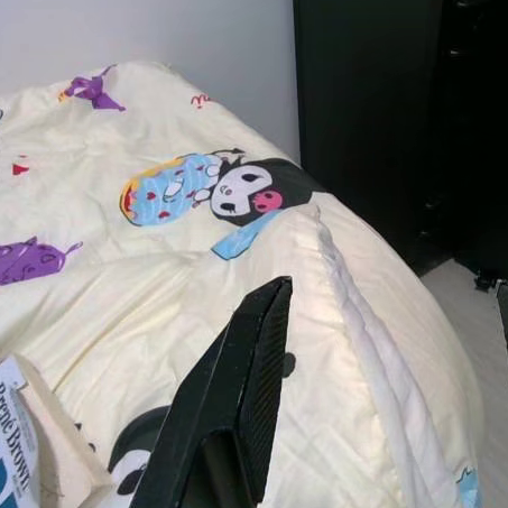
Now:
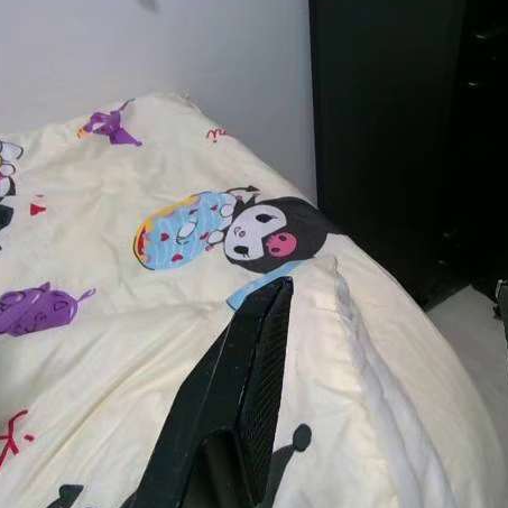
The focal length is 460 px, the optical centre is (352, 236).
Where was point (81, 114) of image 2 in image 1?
[61, 80]
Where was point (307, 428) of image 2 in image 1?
[292, 356]
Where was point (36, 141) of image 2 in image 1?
[16, 104]
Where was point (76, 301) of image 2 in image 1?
[64, 254]
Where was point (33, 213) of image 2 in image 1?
[15, 173]
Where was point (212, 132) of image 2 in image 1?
[196, 99]
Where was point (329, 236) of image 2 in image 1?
[313, 194]
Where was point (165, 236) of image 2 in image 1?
[151, 194]
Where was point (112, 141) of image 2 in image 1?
[95, 106]
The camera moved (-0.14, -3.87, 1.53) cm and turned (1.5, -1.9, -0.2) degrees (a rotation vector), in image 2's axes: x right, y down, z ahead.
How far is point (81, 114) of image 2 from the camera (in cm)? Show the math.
Same point in image 1: (61, 80)
Lens distortion: small
With the camera's turn undone = (61, 80) rotated by (-1.5, 1.9, 0.2) degrees = (85, 95)
Disparity in y = 95 - 114 = -19 px
Pixels from centre = 95 - 236 = -141 px
Depth = (focal length * move down - pixels from centre * move ahead) / disparity = (460 * (-3.87) - (-141) * 1.53) / (-19) = (-1780.2 - (-215.73)) / (-19) = -1564.47 / (-19) = 82.3 cm
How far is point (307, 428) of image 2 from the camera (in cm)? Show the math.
Same point in image 1: (292, 356)
Lens distortion: small
With the camera's turn undone = (292, 356) rotated by (-1.5, 1.9, 0.2) degrees = (307, 368)
Disparity in y = 368 - 428 = -60 px
Pixels from centre = 368 - 236 = 132 px
Depth = (focal length * move down - pixels from centre * move ahead) / disparity = (460 * (-3.87) - 132 * 1.53) / (-60) = (-1780.2 - 201.96) / (-60) = -1982.16 / (-60) = 33.0 cm
